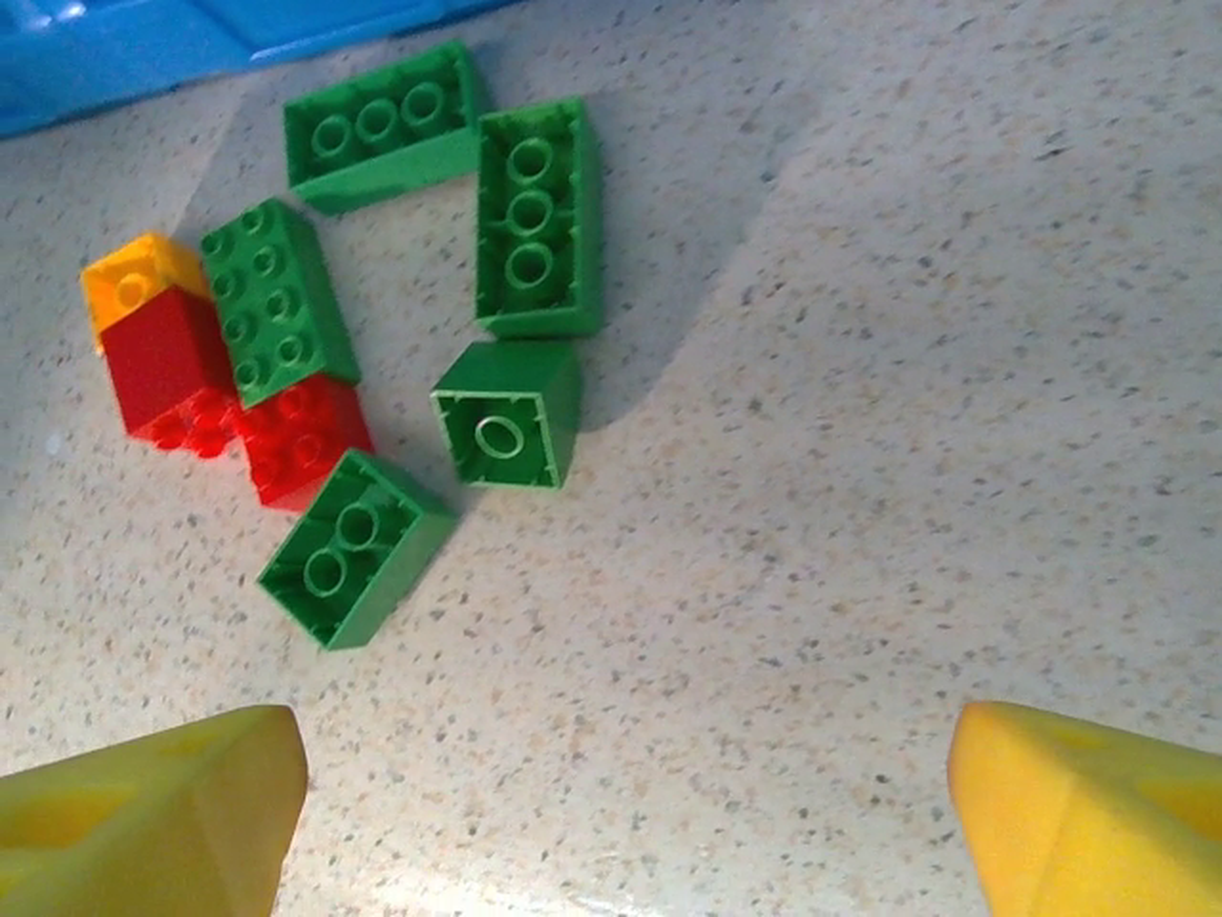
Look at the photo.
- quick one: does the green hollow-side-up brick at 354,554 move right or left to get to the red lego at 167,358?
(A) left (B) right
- A
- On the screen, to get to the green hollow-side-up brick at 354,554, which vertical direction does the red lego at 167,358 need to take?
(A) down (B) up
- A
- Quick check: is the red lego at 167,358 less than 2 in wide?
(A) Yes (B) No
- A
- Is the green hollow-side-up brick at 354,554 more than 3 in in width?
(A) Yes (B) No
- B
